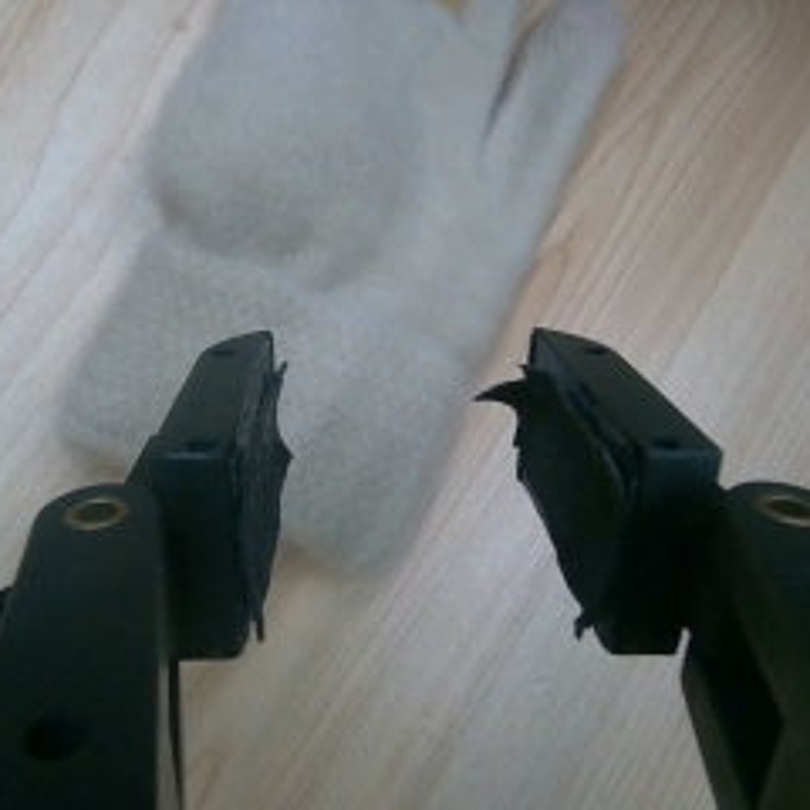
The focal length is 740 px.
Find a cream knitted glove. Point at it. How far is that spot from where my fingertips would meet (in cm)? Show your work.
Where the fingertips would meet: at (420, 418), depth ≈ 11.2 cm
Cream knitted glove: at (372, 126), depth ≈ 18.7 cm
Forward = object depth - fingertip depth = 18.7 - 11.2 = 7.5 cm
Right of the fingertips ≈ -0.5 cm
Down from the fingertips ≈ -7.3 cm
Distance = √(forward² + right² + down²) = √(7.5² + (-0.5)² + (-7.3)²) = 10.5 cm
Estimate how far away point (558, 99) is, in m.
0.20
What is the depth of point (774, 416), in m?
0.18
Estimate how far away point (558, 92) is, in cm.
19.8
